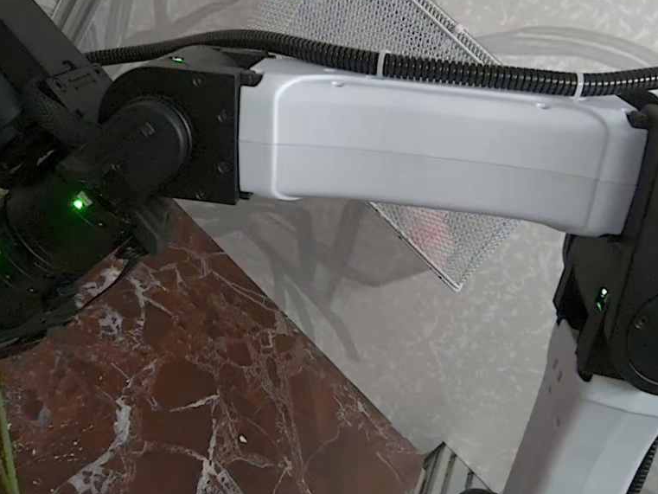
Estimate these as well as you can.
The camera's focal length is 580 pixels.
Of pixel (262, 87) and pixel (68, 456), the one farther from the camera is pixel (68, 456).
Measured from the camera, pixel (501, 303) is 693 mm away.
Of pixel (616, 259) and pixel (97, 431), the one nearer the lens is pixel (616, 259).
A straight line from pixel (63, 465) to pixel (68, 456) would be 8 mm long.
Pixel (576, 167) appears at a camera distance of 255 mm.
